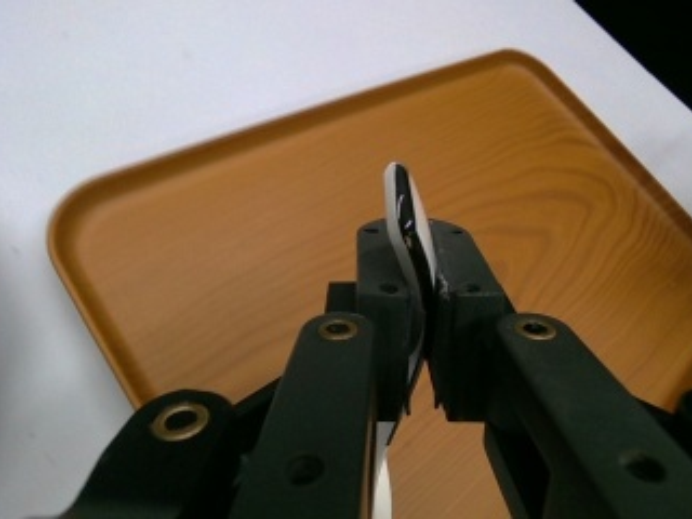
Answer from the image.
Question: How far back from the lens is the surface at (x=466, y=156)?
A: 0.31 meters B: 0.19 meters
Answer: A

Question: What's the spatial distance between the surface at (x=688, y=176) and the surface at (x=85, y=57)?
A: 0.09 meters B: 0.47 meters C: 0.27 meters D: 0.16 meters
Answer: B

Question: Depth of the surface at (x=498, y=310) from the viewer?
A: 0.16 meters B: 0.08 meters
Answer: B

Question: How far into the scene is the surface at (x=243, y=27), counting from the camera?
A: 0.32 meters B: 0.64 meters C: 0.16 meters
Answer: A

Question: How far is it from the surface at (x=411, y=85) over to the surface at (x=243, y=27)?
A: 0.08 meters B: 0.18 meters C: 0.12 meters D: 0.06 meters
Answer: C

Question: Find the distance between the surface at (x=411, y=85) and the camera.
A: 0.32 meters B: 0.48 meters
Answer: A

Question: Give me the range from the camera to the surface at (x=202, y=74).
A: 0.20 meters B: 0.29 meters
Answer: B

